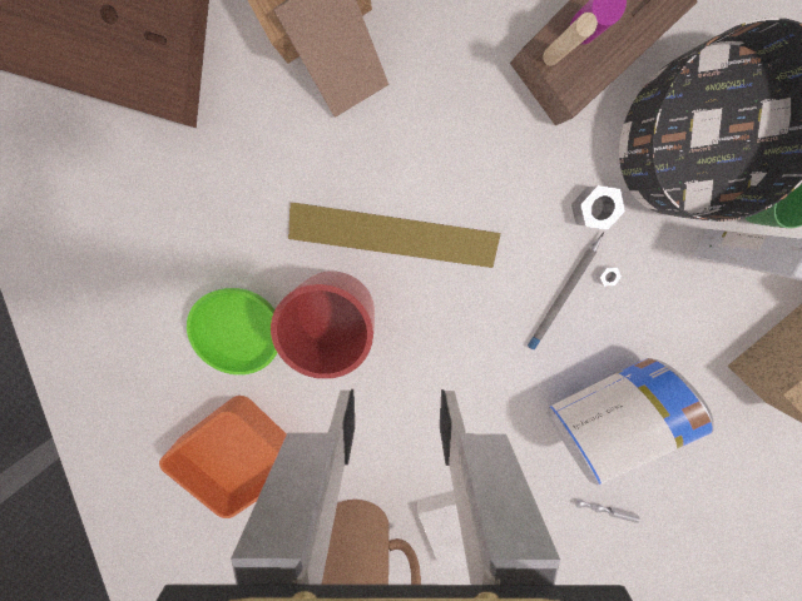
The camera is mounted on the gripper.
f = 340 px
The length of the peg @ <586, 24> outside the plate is 45 millimetres.
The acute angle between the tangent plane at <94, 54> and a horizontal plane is 0°.
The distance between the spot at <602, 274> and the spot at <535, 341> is 83 millimetres.
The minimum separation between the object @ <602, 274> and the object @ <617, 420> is 76 millimetres.
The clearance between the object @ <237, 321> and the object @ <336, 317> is 8 millimetres.
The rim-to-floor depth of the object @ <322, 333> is 53 millimetres.
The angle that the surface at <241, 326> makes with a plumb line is 90°.
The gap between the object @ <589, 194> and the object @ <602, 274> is 37 millimetres.
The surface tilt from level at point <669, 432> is 8°.
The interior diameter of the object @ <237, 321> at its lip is 76 millimetres.
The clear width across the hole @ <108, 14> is 11 millimetres.
